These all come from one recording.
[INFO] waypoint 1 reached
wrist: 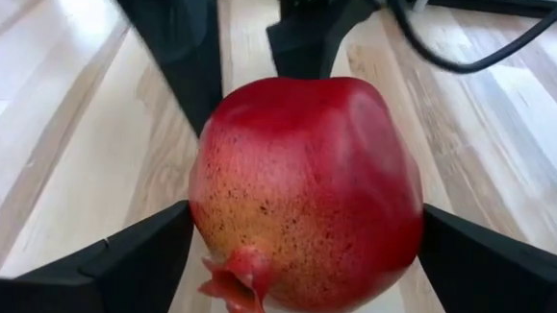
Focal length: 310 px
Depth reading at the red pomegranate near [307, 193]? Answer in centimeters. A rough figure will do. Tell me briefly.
8 centimeters, roughly.
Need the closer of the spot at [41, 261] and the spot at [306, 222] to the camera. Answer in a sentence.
I'd say the spot at [306, 222].
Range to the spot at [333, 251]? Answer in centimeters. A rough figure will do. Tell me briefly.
Roughly 8 centimeters from the viewpoint.
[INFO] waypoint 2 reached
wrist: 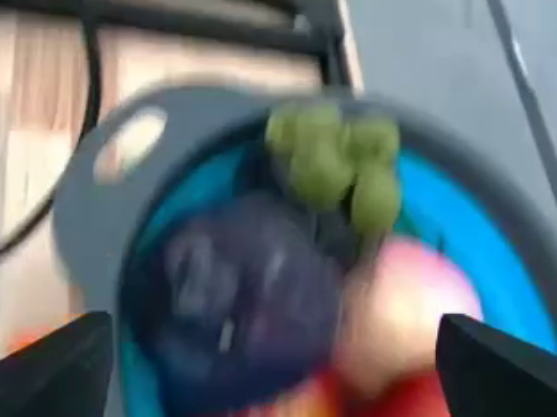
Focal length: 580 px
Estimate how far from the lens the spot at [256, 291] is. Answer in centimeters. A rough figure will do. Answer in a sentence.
The depth is 17 centimeters.
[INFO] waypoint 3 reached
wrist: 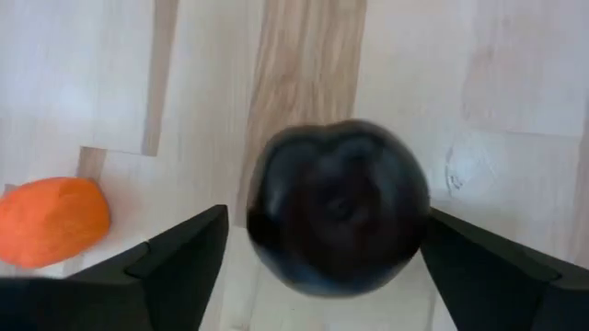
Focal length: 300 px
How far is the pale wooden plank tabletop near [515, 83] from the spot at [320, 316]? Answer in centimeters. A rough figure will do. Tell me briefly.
Best guess: 12 centimeters.
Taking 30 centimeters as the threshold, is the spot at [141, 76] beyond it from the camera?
no
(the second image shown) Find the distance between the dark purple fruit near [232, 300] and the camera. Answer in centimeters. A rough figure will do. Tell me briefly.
17 centimeters, roughly.
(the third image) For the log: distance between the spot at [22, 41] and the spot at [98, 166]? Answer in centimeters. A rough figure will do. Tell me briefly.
Estimated: 8 centimeters.
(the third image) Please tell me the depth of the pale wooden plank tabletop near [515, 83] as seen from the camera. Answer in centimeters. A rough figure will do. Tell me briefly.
Roughly 11 centimeters from the viewpoint.
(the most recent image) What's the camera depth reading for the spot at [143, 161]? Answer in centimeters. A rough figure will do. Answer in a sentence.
It's 14 centimeters away.
